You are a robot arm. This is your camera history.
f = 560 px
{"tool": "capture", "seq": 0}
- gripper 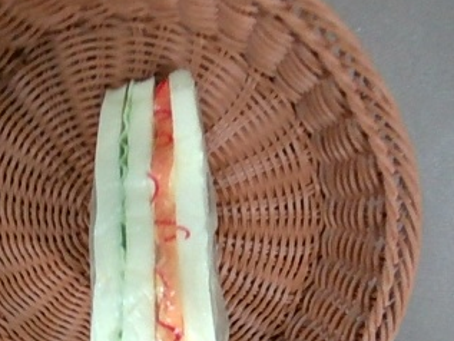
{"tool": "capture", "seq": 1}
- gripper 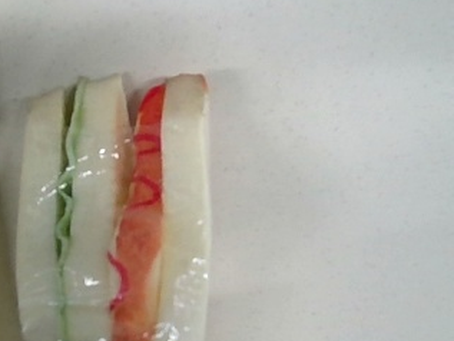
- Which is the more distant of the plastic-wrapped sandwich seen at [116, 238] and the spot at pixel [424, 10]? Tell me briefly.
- The spot at pixel [424, 10] lies farther out.
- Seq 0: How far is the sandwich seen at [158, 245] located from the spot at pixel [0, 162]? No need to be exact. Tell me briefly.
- roughly 12 centimetres
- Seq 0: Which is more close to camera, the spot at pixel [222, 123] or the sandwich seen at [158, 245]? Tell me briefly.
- The sandwich seen at [158, 245] sits closer.
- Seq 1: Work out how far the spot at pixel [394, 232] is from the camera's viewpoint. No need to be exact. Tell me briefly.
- Approximately 20 centimetres.
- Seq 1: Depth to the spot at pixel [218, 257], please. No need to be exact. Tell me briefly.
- Roughly 19 centimetres from the viewpoint.
